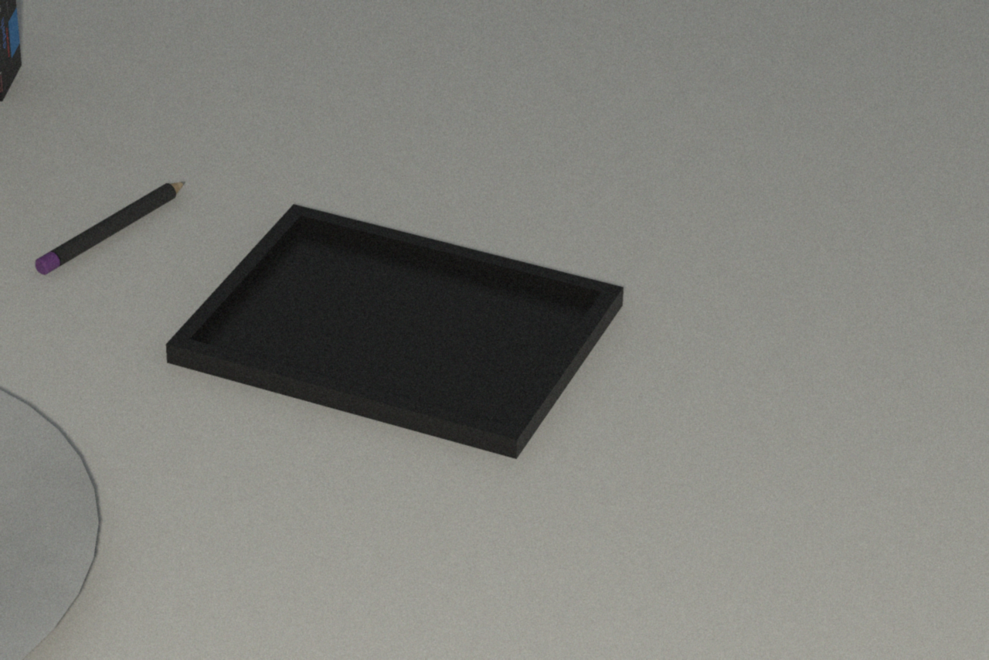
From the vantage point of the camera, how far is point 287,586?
111.2cm

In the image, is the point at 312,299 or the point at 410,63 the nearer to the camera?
the point at 312,299

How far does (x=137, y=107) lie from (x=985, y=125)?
426 millimetres

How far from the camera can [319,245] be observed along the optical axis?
1307 millimetres

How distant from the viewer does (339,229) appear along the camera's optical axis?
130.9 cm

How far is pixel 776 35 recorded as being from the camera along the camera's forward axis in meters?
1.49

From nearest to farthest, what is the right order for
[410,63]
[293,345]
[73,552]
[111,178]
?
[73,552], [293,345], [111,178], [410,63]

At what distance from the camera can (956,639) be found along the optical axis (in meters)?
1.09

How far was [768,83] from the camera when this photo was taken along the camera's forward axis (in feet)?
4.74

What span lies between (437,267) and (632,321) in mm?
95

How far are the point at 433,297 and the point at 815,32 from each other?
325mm

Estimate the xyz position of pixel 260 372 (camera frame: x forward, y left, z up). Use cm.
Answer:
(121.4, 10.1, -1.9)

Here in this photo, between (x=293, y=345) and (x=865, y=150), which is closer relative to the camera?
(x=293, y=345)

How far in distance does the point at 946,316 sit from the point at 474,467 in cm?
24.3

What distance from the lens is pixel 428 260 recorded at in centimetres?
129.8

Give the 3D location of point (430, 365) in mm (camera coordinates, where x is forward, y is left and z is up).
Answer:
(1231, 28, -15)

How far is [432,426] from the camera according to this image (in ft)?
3.91
